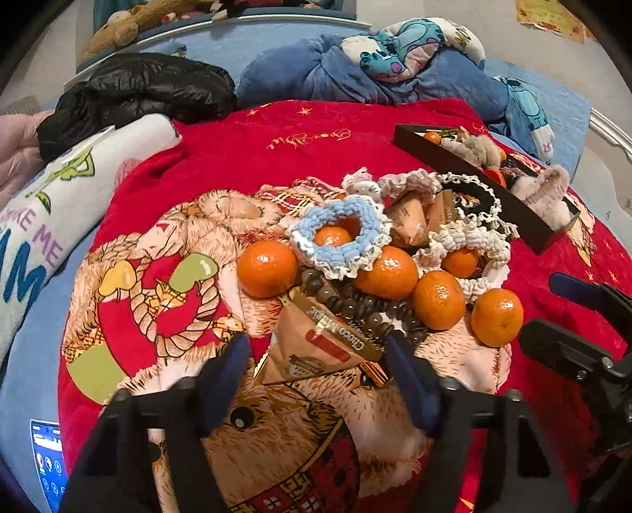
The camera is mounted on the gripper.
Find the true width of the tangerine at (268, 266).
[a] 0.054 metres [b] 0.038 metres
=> b
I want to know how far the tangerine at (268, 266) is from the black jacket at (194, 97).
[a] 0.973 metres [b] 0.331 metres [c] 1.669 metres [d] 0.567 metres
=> d
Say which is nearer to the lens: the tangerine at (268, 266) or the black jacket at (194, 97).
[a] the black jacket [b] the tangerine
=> b
